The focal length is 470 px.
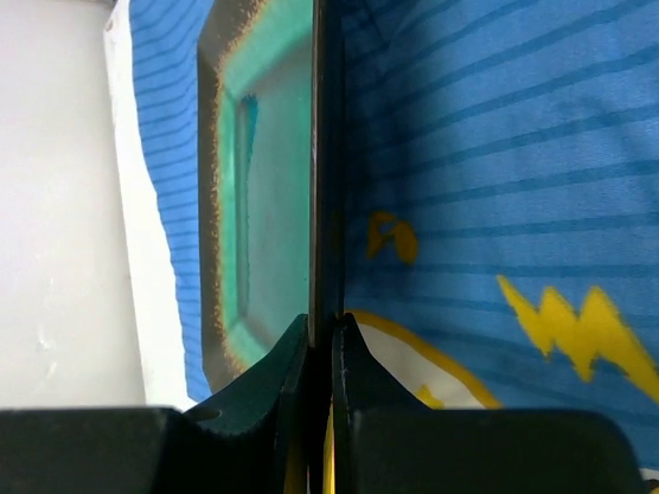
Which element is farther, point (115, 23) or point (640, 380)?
point (115, 23)

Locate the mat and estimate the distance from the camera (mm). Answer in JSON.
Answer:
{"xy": [494, 128], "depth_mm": 129}

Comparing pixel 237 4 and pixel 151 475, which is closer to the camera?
pixel 151 475

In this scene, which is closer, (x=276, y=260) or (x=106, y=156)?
(x=276, y=260)

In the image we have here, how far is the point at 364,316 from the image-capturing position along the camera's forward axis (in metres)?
0.20

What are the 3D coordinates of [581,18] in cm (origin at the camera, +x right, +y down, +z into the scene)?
(5.7, -5.2, 10.6)

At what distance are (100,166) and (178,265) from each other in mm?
339

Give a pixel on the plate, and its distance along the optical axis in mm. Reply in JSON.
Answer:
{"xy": [263, 187], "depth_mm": 223}

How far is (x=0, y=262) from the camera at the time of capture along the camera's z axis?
0.61 metres

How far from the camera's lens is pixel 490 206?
0.440 feet

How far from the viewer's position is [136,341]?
2.323 ft

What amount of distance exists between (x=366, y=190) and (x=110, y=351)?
24.94 inches

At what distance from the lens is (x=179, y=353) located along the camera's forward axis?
1.666 feet

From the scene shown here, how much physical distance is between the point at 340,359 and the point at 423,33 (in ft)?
0.35

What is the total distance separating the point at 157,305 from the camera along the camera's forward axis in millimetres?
577

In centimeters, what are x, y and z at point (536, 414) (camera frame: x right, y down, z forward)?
(1.5, 1.2, 3.2)

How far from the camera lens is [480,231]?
0.454 feet

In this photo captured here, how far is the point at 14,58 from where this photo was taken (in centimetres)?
59.3

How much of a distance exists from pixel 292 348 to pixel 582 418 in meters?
0.08
